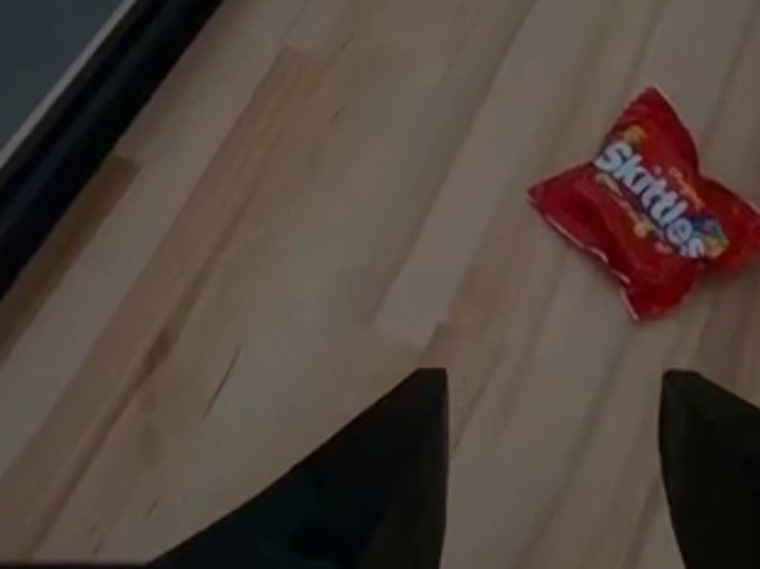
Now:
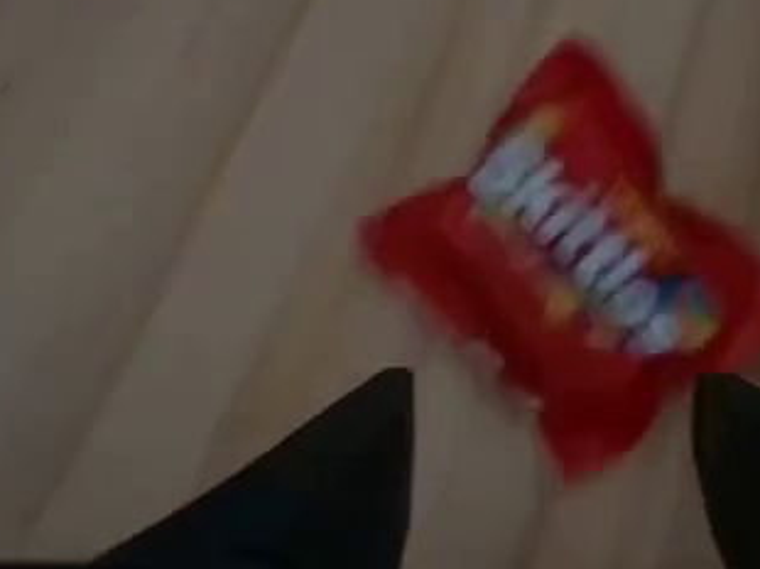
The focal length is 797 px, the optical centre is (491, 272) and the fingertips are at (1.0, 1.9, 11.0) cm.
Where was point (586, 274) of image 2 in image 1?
[655, 213]
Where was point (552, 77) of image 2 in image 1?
[638, 110]
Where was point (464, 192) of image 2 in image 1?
[592, 168]
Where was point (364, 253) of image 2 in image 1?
[532, 204]
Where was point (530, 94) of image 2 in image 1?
[626, 119]
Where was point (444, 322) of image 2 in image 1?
[577, 238]
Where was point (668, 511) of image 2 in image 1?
[695, 341]
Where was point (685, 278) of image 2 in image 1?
[708, 218]
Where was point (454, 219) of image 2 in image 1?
[585, 183]
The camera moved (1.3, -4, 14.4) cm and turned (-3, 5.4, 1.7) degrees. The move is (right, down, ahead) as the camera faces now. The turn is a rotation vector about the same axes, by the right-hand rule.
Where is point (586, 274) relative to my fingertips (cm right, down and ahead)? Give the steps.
Match in image 1: (655, 213)
Lens distortion: small
Without the rotation = (655, 213) rotated by (3, -5.4, -1.7) degrees = (576, 168)
Shift in y = 168 - 274 = -106 px
Pixels from centre = 168 - 272 = -104 px
Depth = (focal length × move down - pixels from centre × move ahead) / shift = (797 × (-4) - (-104) × 14.4) / (-106) = (-3188 - (-1497.6)) / (-106) = -1690.4 / (-106) = 15.9 cm
Right of the camera = (x - centre x) × depth / focal length = (586 - 491) × 15.9 / 797 = 1.9 cm
Down from the camera = (y - centre y) × depth / focal length = (274 - 272) × 15.9 / 797 = 0.0 cm
From the fingertips = (right, down, depth) - fingertips = (1.9, 0.0, 15.9) - (1.0, 1.9, 11.0) = (0.9, -1.9, 4.9) cm
If I closed now, would that point be between the fingertips? no
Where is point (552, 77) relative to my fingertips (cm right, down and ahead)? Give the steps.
Match in image 1: (638, 110)
Lens distortion: small, but the shift is too small to rely on once the turn is undone
Estimated depth ≈ 17.4 cm
Right of the camera = (x - centre x) × depth / focal length = (552 - 491) × 17.4 / 797 = 1.3 cm
Down from the camera = (y - centre y) × depth / focal length = (77 - 272) × 17.4 / 797 = -4.3 cm
From the fingertips = (right, down, depth) - fingertips = (1.3, -4.3, 17.4) - (1.0, 1.9, 11.0) = (0.3, -6.2, 6.4) cm
If I closed now, would that point be between the fingertips? no
